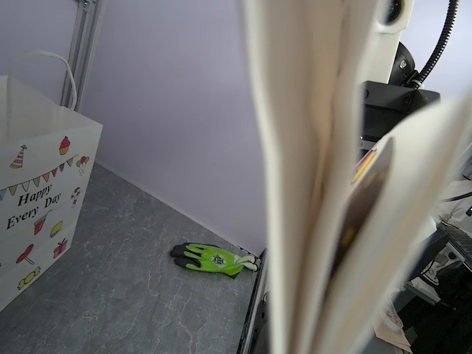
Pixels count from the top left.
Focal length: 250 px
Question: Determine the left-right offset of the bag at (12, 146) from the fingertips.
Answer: 30.0 centimeters to the left

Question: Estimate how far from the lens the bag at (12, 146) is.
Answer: 28.9 centimeters

